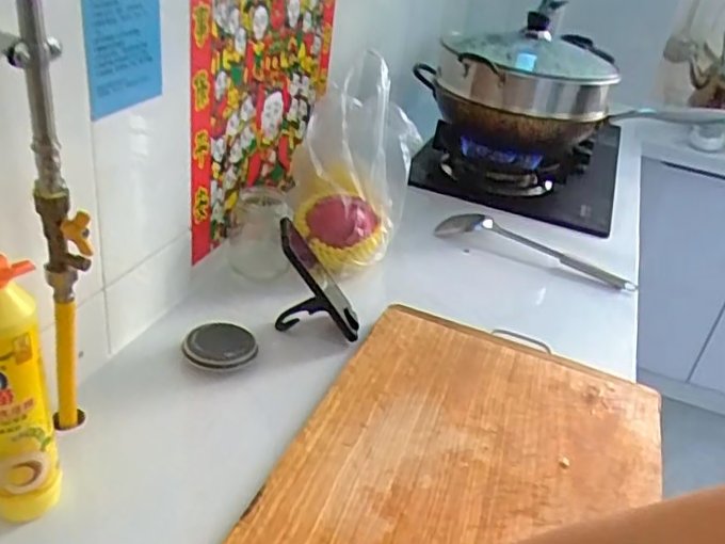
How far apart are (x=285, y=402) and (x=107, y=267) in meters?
0.239

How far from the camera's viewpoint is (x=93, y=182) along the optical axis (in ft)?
2.088

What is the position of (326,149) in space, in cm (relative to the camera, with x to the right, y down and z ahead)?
(-5.2, -17.7, 96.2)

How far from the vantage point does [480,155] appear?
4.224ft

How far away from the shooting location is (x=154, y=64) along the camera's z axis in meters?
0.655

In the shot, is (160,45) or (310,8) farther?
(310,8)

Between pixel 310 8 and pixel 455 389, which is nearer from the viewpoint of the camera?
pixel 455 389

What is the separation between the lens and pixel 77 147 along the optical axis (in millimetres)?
615

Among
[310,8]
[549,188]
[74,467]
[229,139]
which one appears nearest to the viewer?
[74,467]

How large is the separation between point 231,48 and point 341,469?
0.497 meters

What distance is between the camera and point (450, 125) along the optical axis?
4.183 feet

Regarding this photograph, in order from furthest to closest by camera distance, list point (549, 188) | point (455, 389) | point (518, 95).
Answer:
point (549, 188)
point (518, 95)
point (455, 389)

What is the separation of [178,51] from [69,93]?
140 millimetres

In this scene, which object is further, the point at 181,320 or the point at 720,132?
the point at 720,132

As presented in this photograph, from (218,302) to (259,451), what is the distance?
216mm

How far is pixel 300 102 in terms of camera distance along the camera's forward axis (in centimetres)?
101.2

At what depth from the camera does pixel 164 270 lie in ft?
2.534

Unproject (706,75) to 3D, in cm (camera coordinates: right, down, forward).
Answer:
(95.3, -54.5, 184.2)

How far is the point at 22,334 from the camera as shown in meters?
0.469

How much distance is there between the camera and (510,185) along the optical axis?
1.313 m

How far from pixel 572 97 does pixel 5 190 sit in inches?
35.21

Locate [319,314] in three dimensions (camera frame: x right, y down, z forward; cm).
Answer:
(-5.2, 5.0, 79.6)

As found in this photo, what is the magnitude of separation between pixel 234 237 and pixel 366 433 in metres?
0.356
